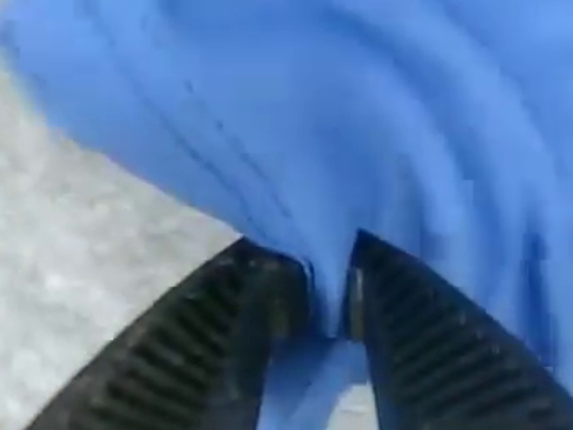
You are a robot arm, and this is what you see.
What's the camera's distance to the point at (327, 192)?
5.3 inches
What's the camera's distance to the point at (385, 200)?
5.4 inches
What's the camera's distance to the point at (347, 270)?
5.2 inches
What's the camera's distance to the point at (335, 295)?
5.2 inches
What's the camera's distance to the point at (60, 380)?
7.5 inches
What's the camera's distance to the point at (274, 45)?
5.0 inches
